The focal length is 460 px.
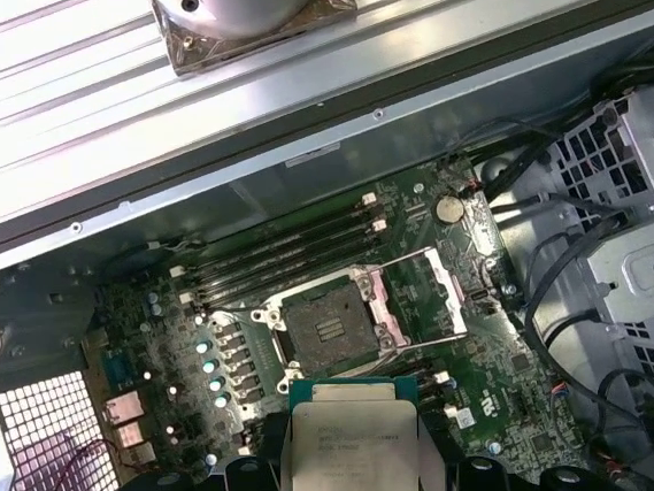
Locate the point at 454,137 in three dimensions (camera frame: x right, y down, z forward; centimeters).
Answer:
(8.6, -7.3, 31.1)

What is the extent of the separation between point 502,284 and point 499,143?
112 mm

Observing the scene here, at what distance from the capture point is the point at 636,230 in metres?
0.256

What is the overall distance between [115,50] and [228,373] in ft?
0.933

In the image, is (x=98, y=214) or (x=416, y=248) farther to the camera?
(x=416, y=248)

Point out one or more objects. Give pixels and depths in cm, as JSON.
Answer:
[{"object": "cpu cover", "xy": [428, 299], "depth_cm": 33.5}]

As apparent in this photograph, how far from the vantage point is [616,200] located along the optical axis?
296 mm

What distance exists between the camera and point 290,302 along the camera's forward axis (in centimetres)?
33.5

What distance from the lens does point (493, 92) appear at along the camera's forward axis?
22.1 cm

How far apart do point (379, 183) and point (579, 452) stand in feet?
0.796

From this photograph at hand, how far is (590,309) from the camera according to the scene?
1.125ft

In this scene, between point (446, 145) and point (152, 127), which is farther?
point (152, 127)

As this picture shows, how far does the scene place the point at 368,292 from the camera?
1.093 feet

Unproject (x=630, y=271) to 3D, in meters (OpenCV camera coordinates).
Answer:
(0.170, 0.015, 0.253)

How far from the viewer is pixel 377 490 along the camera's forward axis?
0.151 metres

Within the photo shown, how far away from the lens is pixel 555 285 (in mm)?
348

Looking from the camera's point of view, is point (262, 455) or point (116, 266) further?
point (116, 266)

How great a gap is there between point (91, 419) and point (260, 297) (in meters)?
0.136
